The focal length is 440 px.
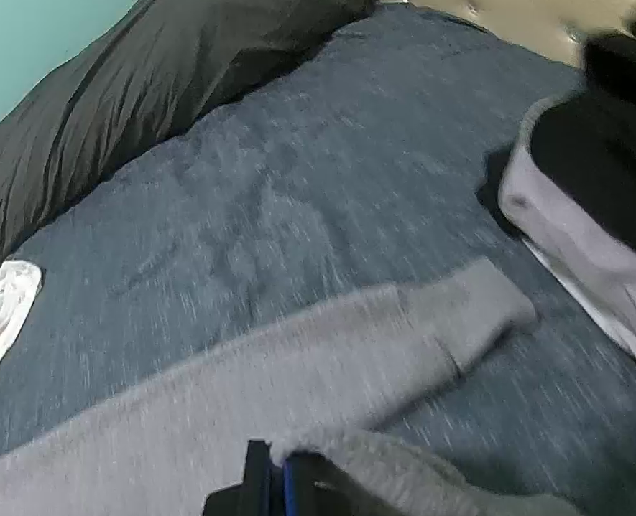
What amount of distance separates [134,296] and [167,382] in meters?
0.174

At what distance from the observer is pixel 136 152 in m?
0.741

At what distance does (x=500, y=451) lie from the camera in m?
0.238

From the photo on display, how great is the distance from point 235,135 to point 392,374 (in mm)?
490

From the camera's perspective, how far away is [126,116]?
0.694m

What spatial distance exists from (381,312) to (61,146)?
2.168 ft

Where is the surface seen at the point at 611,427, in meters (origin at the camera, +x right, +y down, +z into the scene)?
(0.186, 0.093, 0.216)

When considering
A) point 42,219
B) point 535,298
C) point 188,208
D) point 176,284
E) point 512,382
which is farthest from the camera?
point 42,219

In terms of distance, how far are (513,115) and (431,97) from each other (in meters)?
0.117

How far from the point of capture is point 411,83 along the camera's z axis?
577 millimetres

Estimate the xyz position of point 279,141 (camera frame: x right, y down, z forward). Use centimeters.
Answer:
(-5.1, -16.4, 60.1)

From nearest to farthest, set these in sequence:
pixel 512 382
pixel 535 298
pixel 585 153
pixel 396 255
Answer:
pixel 585 153, pixel 512 382, pixel 535 298, pixel 396 255

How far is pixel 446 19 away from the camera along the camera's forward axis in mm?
652

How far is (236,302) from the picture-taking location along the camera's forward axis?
0.416 m

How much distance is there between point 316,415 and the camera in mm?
280

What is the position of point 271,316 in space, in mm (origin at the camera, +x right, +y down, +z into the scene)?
(-41, 52, 389)

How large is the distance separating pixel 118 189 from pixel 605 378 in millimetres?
723

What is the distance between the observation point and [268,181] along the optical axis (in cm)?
54.1

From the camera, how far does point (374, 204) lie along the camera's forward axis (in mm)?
445

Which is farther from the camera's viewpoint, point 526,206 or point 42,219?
point 42,219

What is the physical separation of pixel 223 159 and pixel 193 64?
0.217 m

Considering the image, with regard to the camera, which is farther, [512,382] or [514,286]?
[514,286]

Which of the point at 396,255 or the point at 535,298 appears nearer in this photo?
the point at 535,298
